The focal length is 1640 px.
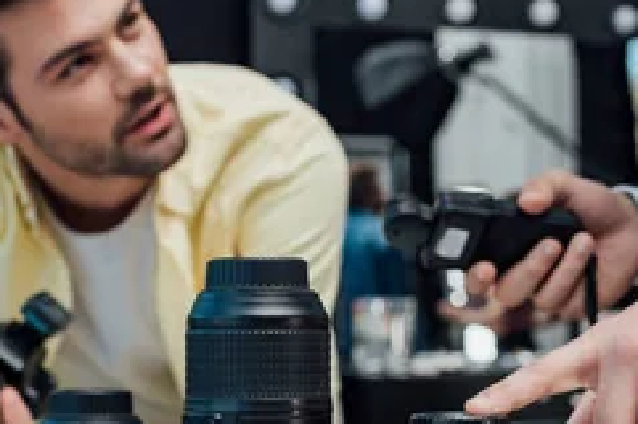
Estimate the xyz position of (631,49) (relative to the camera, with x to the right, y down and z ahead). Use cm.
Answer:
(74, -38, 390)

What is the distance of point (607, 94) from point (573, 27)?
0.59 ft

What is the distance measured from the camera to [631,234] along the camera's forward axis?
124 cm

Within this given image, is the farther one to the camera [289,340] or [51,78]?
[51,78]

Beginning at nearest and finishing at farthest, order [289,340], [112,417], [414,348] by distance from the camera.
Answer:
[289,340] < [112,417] < [414,348]

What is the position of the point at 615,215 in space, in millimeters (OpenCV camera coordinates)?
(223, 3, 1238)

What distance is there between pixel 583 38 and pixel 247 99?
1918mm

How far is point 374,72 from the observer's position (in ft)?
11.9

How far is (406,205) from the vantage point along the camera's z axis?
3.79ft

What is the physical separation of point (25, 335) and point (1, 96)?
2.30 feet

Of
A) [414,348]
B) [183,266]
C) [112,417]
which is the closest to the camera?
[112,417]

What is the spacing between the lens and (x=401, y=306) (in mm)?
3417

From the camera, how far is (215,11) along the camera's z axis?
349 cm

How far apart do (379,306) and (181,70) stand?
3.97 ft

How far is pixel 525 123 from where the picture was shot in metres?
3.80

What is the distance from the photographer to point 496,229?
3.79 feet

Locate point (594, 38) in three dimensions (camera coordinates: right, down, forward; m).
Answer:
(0.64, -0.40, 3.86)

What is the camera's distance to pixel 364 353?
11.0 feet

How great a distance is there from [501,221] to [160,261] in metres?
0.81

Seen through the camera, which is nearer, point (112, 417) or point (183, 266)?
point (112, 417)

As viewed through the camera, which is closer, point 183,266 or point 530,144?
point 183,266

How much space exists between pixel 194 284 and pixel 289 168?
18 centimetres

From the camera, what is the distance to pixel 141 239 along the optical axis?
198 centimetres
